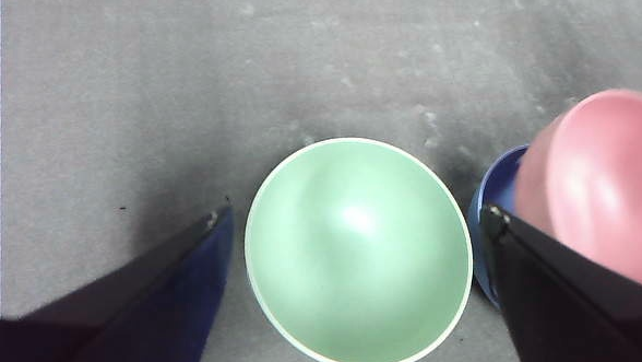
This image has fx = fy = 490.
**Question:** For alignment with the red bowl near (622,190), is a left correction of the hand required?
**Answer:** no

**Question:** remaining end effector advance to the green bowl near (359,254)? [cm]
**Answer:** Looks like 20.5 cm.

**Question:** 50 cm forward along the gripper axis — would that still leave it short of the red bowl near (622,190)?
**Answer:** no

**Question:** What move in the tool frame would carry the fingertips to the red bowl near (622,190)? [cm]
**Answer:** Go 18.5 cm right, 9.6 cm down and 19.3 cm forward.

